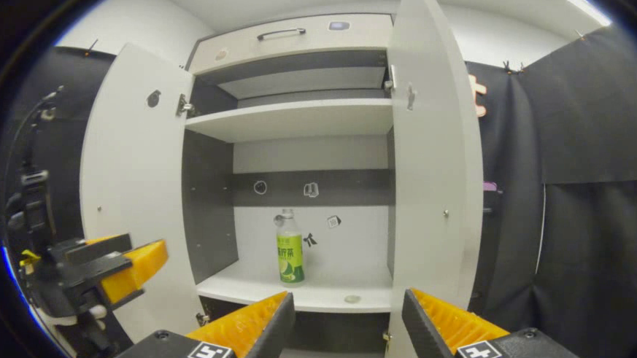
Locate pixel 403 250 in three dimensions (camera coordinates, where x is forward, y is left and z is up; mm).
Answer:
(342, -137, -130)

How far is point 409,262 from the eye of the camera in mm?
304

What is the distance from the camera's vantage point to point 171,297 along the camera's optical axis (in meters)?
0.382

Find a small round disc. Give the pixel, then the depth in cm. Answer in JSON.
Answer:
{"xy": [353, 297], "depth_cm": 45.8}

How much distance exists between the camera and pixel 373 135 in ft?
2.137

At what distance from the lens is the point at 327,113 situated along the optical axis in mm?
485

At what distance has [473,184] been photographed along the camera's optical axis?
0.146 metres

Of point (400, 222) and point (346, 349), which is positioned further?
point (346, 349)

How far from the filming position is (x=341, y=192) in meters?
0.663

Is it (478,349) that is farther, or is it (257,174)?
(257,174)

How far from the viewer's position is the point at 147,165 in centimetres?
37.6

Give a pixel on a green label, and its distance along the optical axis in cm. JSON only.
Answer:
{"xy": [290, 251], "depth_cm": 55.8}

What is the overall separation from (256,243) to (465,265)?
2.194ft

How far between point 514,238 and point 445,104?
3.494 ft

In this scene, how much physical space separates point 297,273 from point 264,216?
238 mm

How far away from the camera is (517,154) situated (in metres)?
0.786

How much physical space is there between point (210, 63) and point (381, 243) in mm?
733

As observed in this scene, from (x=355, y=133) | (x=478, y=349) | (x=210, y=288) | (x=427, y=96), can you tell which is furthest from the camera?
(x=355, y=133)

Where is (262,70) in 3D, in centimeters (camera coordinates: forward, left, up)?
(54.3, 15.3, 32.7)
